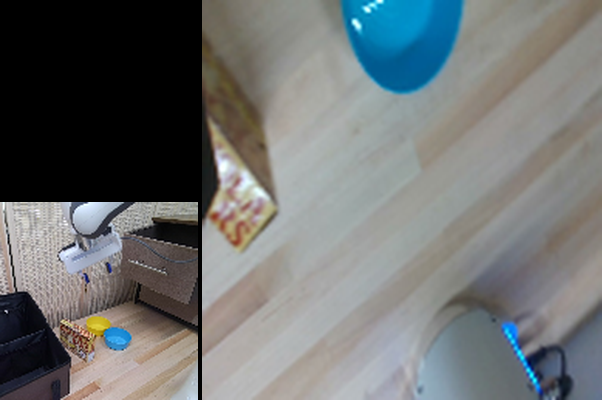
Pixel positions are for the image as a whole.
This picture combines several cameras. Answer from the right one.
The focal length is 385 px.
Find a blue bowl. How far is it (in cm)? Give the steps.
Pixel: (406, 36)
Edges: (353, 46), (453, 46)
Apparent size = 453 - 353 = 100 px
Actual size ≈ 9.6 cm
Distance from the camera = focal length * actual size / apparent size = 385 * 9.6 / 100 = 37.0 cm
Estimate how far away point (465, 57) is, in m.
0.413
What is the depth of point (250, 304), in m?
0.411
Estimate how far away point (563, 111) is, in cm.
48.2
